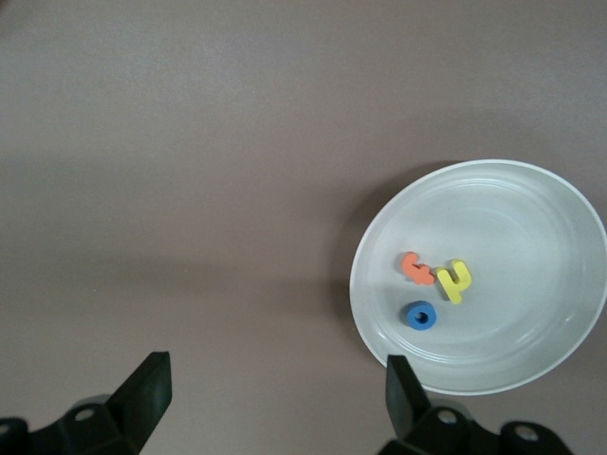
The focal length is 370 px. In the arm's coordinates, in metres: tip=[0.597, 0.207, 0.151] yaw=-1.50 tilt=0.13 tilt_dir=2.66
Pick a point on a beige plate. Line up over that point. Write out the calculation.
Beige plate: pixel (531, 217)
Where the gripper would land: (303, 257)
Error right in the picture ≈ 0.181 m
Error up in the picture ≈ 0.037 m
Picture right, in the arm's axes = (cos(yaw), sin(yaw)) = (cos(-1.50), sin(-1.50)) = (0.071, -0.997)
Picture up, in the arm's axes = (-sin(yaw), cos(yaw)) = (0.997, 0.071)
Move = error right × picture right + error up × picture up = 0.181 × (0.071, -0.997) + 0.037 × (0.997, 0.071) = (0.050, -0.178) m
Target = tip + move = (0.597, 0.207) + (0.050, -0.178) = (0.647, 0.029) m
Length of the move = √(0.050² + (-0.178)²) = 0.185 m
Lined up before moving (within 0.02 m)? 0.185 ≥ 0.02, so no
